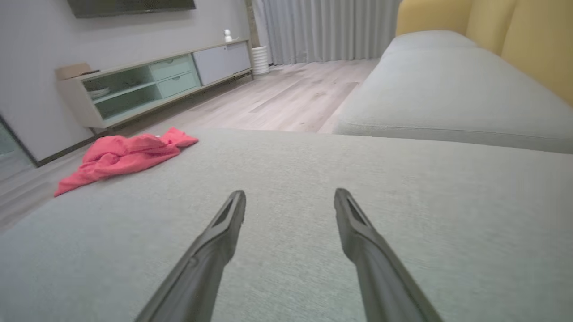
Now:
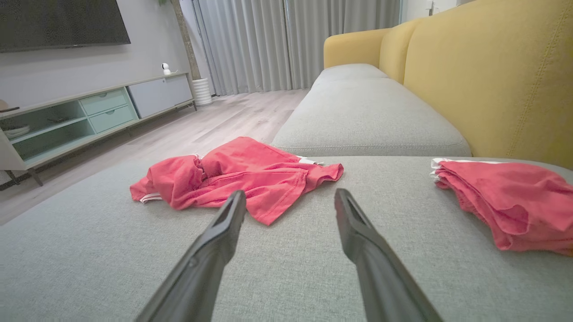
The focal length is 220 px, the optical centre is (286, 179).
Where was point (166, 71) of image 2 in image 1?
[228, 38]
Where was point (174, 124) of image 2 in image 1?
[232, 93]
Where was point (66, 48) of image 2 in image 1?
[139, 14]
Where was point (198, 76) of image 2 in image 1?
[258, 43]
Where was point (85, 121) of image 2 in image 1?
[154, 86]
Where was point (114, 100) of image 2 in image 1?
[180, 67]
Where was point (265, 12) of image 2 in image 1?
out of view
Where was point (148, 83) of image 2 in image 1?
[211, 50]
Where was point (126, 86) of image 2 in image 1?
[191, 52]
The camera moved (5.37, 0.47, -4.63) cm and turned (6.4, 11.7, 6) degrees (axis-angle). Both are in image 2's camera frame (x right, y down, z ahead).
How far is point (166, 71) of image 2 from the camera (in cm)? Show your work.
Match in image 1: (228, 38)
Lens distortion: small
With the camera's turn undone = (228, 38) rotated by (-6.4, -11.7, -6) degrees = (168, 70)
Shift in x = 168 - 166 = 2 px, too small to triangulate
Depth by eye: about 268.6 cm
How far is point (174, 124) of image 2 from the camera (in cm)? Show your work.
Match in image 1: (232, 93)
Lens distortion: small
With the camera's turn undone = (232, 93) rotated by (-6.4, -11.7, -6) degrees = (176, 123)
Shift in x = 176 - 174 = 2 px, too small to triangulate
Depth by eye: about 249.2 cm
